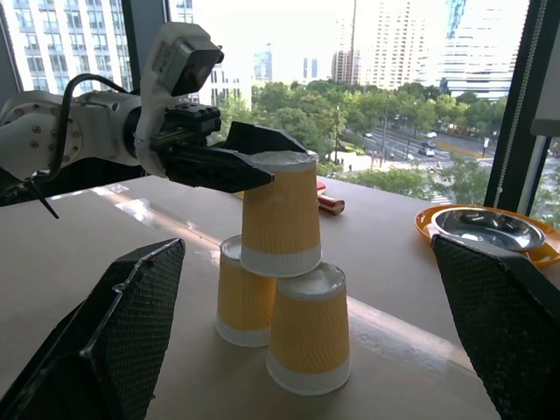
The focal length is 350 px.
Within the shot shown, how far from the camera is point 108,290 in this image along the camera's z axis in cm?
6.8

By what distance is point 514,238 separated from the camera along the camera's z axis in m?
0.487

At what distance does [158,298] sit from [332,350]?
21.3cm

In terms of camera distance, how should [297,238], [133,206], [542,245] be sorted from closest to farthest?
[297,238] < [542,245] < [133,206]

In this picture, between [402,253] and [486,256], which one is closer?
[486,256]

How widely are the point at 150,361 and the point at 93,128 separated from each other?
26.6 centimetres

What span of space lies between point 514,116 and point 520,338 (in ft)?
2.321

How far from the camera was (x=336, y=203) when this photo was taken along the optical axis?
603mm

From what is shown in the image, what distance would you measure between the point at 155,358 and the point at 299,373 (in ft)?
0.697

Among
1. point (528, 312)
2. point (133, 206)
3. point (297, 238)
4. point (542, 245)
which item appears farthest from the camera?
point (133, 206)

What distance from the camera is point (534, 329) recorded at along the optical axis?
0.062 meters

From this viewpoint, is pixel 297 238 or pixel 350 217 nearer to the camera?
pixel 297 238

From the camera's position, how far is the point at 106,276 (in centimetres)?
7.4

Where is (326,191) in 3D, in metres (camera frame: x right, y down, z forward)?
(0.107, -0.040, 0.716)

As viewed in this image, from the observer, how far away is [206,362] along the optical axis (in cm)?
30.0

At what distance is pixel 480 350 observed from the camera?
7.7cm

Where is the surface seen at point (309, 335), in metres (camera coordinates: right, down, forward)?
(0.026, 0.092, 0.256)

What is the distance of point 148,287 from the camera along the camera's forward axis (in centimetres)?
7.6

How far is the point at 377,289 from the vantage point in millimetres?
397

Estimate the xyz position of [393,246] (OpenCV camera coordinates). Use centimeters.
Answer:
(17.0, 5.2, 49.8)

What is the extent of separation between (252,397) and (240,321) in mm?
64

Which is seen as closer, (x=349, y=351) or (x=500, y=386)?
(x=500, y=386)
